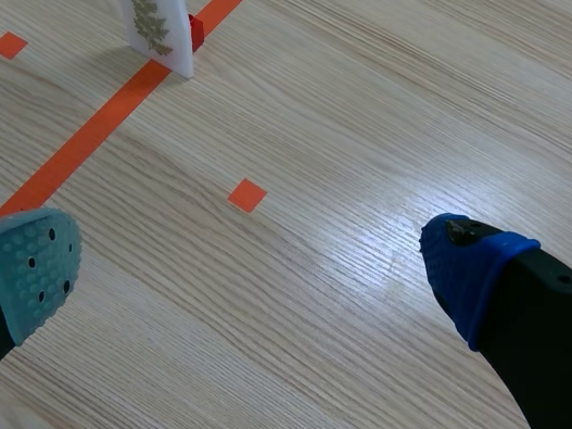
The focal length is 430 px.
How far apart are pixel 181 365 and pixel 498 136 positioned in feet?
0.96

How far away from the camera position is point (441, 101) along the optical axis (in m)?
0.34

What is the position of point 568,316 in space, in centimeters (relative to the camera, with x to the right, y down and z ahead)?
(4.7, 1.7, 6.9)

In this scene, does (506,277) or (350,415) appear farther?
(350,415)

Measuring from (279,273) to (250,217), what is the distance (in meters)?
0.04

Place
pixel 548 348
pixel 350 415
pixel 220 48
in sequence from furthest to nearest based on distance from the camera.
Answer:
pixel 220 48 > pixel 350 415 > pixel 548 348

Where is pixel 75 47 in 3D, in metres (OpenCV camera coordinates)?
(-0.163, -0.129, 0.327)

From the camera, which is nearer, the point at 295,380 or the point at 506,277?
the point at 506,277

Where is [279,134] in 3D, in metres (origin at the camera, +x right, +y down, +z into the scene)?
(-0.005, -0.060, 0.318)

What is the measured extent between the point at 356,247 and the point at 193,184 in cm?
12.0

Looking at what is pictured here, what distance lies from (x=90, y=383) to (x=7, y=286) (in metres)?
0.18

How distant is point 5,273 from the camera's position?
86 mm

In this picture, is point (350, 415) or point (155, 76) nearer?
point (350, 415)

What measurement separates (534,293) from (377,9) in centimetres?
36.1

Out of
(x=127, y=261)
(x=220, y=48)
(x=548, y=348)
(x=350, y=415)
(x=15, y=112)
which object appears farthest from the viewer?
(x=220, y=48)

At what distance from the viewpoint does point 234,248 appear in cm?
28.2

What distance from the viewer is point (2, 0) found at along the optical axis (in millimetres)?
336

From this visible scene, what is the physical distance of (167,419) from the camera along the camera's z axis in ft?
0.79

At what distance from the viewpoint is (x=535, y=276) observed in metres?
0.08

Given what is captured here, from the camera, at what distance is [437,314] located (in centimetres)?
27.9

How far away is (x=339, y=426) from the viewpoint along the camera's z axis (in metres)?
0.25

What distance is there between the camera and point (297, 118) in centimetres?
32.4

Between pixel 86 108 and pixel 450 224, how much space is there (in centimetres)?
28.9
